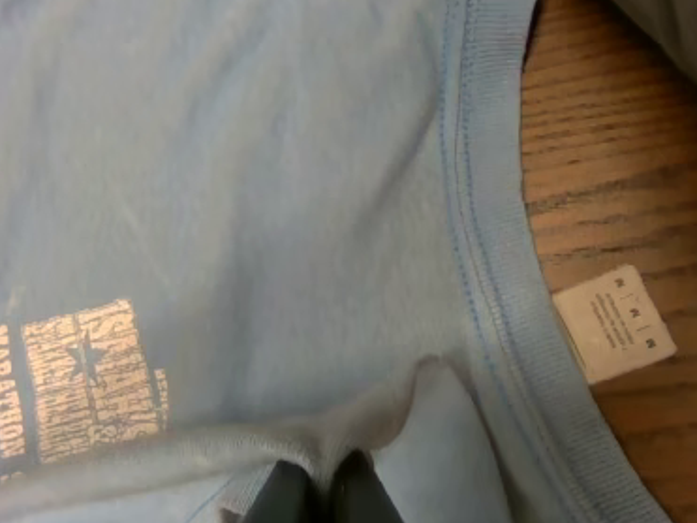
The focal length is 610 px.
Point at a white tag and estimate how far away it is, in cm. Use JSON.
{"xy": [620, 339], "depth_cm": 16.3}
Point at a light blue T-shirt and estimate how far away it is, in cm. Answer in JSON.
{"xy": [132, 268], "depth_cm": 21.7}
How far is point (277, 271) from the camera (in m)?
0.198
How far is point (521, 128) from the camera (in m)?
0.179
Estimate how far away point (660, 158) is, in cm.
16.6
